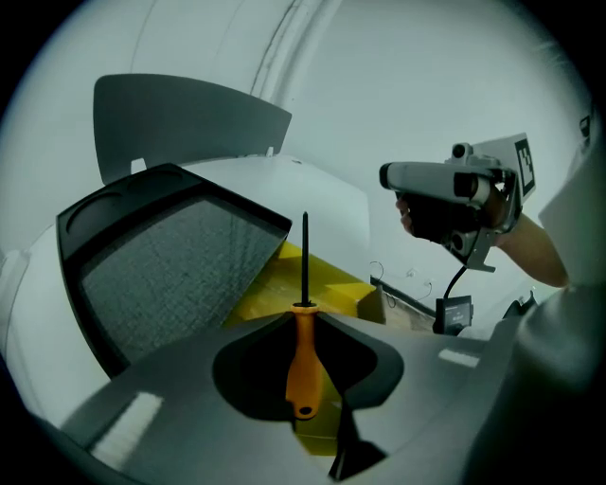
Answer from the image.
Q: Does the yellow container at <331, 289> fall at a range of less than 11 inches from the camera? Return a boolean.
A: True
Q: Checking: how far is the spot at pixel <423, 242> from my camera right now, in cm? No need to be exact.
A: 91
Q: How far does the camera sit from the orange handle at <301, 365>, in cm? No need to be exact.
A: 10
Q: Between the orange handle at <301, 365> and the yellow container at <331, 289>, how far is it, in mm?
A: 123
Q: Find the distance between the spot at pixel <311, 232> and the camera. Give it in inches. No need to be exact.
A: 12
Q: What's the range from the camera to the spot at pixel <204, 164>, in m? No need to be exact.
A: 0.38
